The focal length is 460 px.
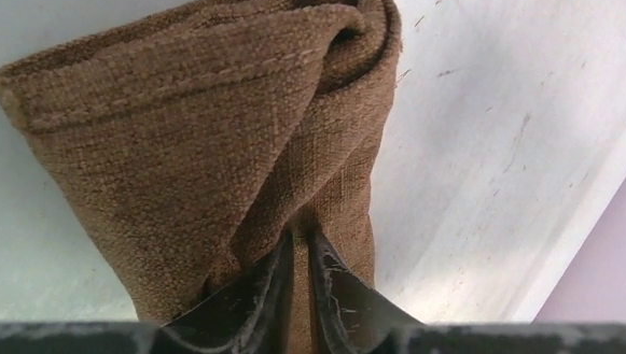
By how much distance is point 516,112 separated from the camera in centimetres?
26.7

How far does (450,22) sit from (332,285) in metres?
0.121

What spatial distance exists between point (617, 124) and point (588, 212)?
19.6 centimetres

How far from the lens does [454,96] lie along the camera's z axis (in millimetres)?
203

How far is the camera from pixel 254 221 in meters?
0.111

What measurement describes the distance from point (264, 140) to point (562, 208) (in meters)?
0.494

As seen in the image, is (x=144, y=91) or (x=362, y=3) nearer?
(x=144, y=91)

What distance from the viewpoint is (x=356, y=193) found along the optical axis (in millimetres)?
143

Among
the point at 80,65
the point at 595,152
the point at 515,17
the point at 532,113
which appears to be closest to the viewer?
the point at 80,65

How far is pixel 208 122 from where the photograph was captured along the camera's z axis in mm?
84

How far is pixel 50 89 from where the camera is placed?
0.074 metres

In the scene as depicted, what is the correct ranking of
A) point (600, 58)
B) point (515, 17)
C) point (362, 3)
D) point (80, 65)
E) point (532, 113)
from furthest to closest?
point (600, 58) > point (532, 113) > point (515, 17) > point (362, 3) > point (80, 65)

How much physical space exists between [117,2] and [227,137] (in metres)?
0.034

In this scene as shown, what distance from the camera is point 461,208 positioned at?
27.7 cm

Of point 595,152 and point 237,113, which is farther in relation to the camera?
point 595,152

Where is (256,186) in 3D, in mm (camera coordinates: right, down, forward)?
(-12, 2, 95)

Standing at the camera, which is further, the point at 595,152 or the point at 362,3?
the point at 595,152

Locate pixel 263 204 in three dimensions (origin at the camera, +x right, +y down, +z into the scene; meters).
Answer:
(-0.012, 0.007, 0.109)

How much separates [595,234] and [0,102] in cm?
90.9

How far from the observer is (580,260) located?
811mm

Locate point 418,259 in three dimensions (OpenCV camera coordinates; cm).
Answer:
(6.1, 4.8, 26.8)

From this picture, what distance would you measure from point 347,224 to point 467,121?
0.348ft

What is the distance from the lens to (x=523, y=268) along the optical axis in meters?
0.508
